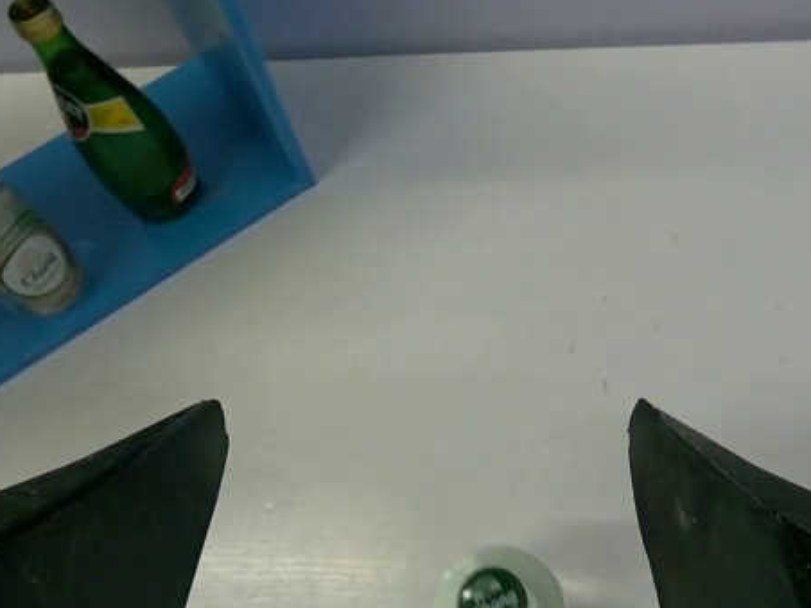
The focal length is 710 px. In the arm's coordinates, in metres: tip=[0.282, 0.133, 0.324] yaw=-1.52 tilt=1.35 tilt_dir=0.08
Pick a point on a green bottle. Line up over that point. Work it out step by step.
Green bottle: at (124, 140)
Spot straight below the gripper: (511, 600)
Error right in the image ≈ -0.255 m
Error up in the image ≈ 0.294 m
Image right, in the arm's axes = (cos(yaw), sin(yaw)) = (cos(-1.52), sin(-1.52)) = (0.051, -0.999)
Image up, in the arm's axes = (-sin(yaw), cos(yaw)) = (0.999, 0.051)
Move = error right × image right + error up × image up = -0.255 × (0.051, -0.999) + 0.294 × (0.999, 0.051) = (0.281, 0.270) m
New position = tip + move = (0.282, 0.133) + (0.281, 0.270) = (0.563, 0.403) m
Distance to move = √(0.281² + 0.270²) = 0.390 m
Already lined up (within 0.02 m)? 0.390 ≥ 0.02, so no
